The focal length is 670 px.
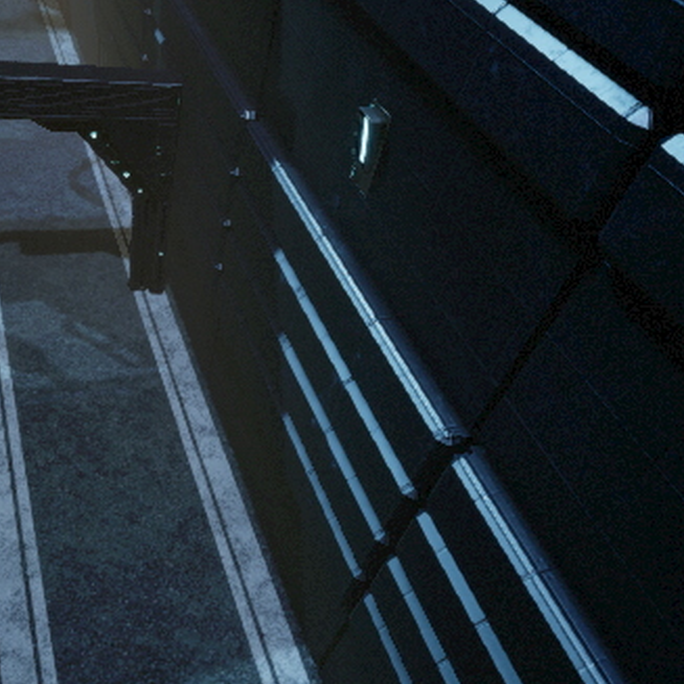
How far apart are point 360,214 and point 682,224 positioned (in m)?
4.02

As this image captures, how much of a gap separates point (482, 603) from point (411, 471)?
1.41m

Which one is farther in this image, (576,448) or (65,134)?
(65,134)

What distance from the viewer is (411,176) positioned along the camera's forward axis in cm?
662

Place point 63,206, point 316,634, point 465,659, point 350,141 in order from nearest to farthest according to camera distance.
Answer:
1. point 465,659
2. point 350,141
3. point 316,634
4. point 63,206

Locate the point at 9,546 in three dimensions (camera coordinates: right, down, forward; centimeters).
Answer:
(-532, 327, 1020)

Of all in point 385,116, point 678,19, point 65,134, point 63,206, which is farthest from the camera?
point 65,134

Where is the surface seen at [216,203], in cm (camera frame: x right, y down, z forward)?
(-217, -233, 1138)

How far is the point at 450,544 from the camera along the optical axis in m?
6.29

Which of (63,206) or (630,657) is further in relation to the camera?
(63,206)

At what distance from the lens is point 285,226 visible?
348 inches

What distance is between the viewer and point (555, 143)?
473 cm

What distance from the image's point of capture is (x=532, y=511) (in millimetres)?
5589

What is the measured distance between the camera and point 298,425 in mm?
9191

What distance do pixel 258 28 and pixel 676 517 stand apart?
26.7ft

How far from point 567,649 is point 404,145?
466 centimetres

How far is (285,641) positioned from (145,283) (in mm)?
8524

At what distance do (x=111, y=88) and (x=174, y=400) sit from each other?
5.82 meters

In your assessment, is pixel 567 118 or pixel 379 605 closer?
pixel 567 118

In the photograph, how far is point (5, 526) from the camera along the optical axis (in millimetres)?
10424

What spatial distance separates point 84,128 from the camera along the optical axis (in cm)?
1205

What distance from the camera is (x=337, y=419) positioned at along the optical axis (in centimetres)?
809

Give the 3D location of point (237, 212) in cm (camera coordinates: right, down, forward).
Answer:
(-165, -199, 1037)
